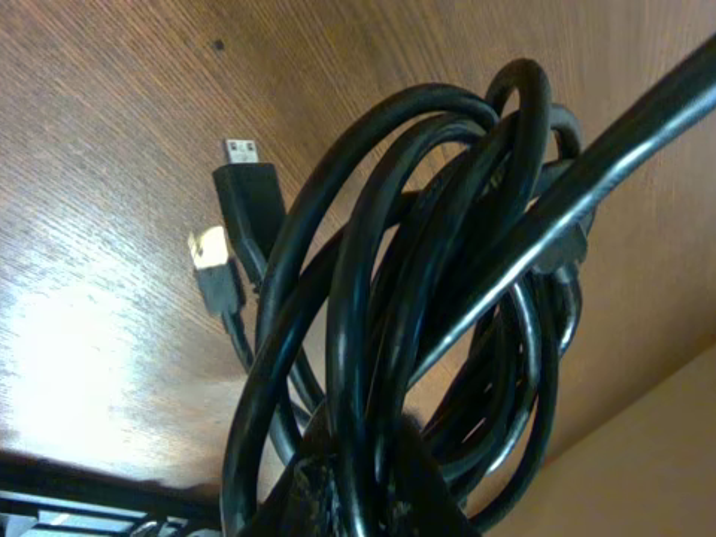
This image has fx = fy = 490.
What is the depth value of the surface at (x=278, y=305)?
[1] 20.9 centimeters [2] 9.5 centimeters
2

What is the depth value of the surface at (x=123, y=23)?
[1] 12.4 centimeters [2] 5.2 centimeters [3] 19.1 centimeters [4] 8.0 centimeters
3

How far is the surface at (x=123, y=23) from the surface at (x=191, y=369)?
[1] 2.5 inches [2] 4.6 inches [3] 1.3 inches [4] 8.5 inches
4

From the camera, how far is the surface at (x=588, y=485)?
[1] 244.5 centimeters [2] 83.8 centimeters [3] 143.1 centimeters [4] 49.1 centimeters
2

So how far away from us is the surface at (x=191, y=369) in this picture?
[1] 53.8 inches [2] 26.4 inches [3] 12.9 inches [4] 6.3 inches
3

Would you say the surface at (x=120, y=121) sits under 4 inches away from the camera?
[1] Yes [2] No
2

